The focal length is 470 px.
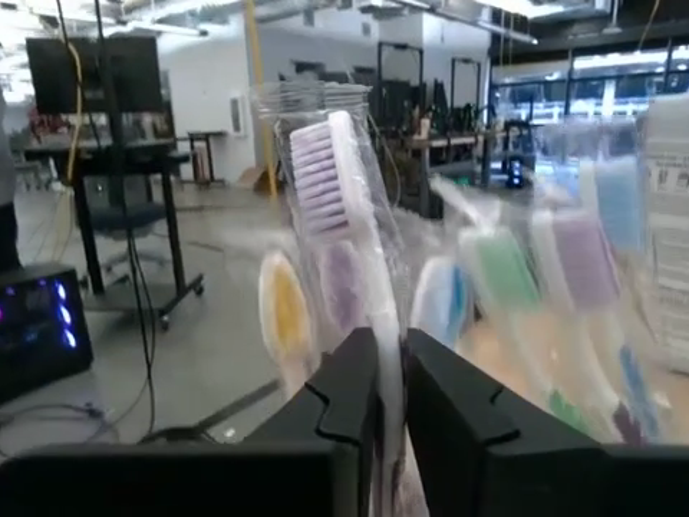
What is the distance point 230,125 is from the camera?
593.8 cm

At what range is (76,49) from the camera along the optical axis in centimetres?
213.5

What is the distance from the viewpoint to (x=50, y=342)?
2.012 meters

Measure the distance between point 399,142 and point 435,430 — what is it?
4905mm

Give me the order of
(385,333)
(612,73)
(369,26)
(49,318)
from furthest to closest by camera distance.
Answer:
(369,26)
(612,73)
(49,318)
(385,333)

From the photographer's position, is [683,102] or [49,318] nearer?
[683,102]

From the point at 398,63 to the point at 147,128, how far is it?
364.7 cm

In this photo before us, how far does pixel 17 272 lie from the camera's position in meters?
2.006

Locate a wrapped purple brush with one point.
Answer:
(336, 188)

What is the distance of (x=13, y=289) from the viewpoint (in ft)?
6.170

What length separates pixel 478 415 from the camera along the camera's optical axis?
0.065 m

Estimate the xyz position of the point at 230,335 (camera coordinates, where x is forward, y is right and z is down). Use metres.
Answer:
(2.422, -0.596, 0.402)

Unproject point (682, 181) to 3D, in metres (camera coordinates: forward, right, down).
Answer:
(0.337, 0.247, -0.056)

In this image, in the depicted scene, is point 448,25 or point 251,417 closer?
point 251,417

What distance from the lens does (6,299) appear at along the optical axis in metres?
1.868

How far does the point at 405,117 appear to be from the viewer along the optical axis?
4.906 m

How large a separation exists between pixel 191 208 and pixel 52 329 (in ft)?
12.133

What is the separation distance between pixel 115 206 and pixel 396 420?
3.129m
